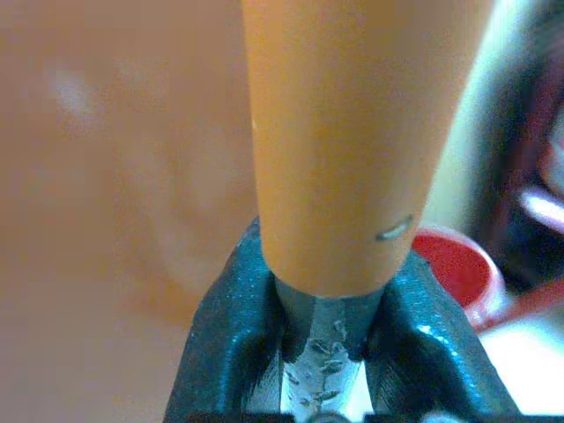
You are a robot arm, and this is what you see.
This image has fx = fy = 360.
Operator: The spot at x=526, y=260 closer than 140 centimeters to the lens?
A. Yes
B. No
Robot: A
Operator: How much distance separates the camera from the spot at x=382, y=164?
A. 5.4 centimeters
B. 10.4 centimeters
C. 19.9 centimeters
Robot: A
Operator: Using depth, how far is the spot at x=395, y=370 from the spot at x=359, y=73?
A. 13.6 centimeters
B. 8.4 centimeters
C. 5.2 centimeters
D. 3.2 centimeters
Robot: C
